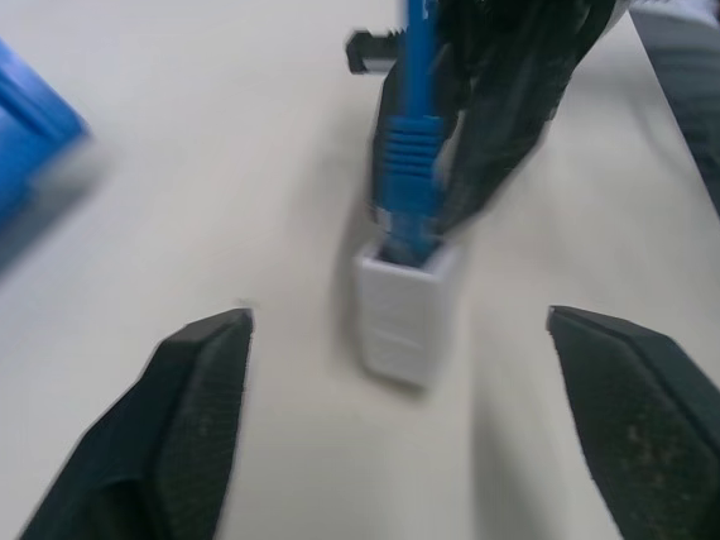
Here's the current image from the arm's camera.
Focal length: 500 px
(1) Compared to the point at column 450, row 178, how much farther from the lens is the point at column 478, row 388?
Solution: 24 millimeters
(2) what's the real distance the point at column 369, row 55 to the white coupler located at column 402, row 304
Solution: 96 millimeters
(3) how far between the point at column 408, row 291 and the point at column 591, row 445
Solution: 50 millimeters
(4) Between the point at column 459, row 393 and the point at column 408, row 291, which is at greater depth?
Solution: The point at column 459, row 393
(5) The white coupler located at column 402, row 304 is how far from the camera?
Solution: 120 millimeters
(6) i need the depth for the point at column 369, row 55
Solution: 170 millimeters
